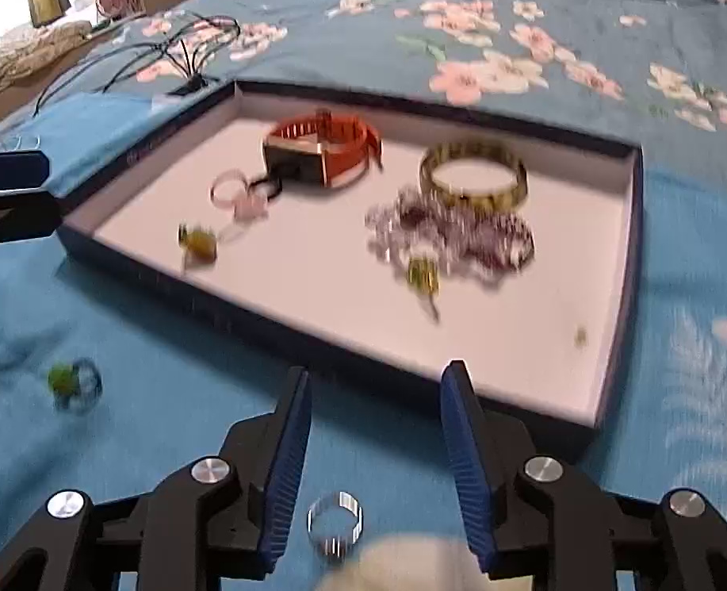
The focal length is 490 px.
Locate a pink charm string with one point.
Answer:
[233, 208]

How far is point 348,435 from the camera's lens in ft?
0.569

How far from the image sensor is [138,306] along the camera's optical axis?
0.747 ft

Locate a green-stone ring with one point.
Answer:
(74, 382)

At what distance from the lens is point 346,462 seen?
16.6 cm

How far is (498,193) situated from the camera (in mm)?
247

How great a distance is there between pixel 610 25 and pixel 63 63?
2.186 m

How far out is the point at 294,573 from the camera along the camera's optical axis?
0.139 metres

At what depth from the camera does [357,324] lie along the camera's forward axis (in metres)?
0.209

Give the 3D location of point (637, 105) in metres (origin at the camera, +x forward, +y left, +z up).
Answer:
(0.496, -0.337, 0.228)

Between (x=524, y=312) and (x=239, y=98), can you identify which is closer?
(x=524, y=312)

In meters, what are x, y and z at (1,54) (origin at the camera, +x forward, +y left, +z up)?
(1.524, 1.637, 1.034)

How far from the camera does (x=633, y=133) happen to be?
429 millimetres

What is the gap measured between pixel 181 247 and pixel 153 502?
0.207 meters

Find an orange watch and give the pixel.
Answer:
[324, 148]

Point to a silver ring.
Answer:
(336, 525)

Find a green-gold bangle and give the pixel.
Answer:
(475, 176)

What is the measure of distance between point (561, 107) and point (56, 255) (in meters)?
0.487

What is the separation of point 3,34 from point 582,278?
9.148 feet

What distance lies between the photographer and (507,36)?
2.084ft

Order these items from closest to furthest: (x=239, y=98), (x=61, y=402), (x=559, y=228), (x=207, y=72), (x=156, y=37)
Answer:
(x=61, y=402) < (x=559, y=228) < (x=239, y=98) < (x=207, y=72) < (x=156, y=37)

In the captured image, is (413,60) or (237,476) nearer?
(237,476)

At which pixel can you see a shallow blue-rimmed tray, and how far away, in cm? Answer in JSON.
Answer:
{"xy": [629, 267], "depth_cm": 18.4}
